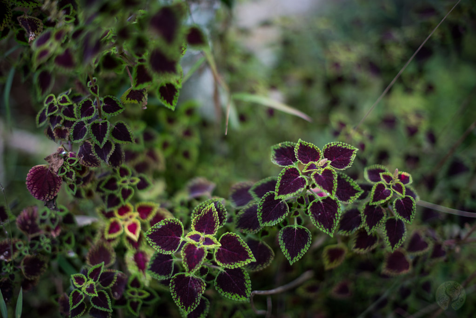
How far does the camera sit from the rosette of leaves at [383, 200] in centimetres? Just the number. 36.2
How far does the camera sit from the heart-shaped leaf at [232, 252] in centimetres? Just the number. 35.8
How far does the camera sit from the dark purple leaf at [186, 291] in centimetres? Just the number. 35.1
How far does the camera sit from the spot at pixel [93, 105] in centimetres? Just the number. 37.2
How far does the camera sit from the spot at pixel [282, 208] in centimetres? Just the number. 35.8
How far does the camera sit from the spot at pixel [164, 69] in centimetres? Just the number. 30.6
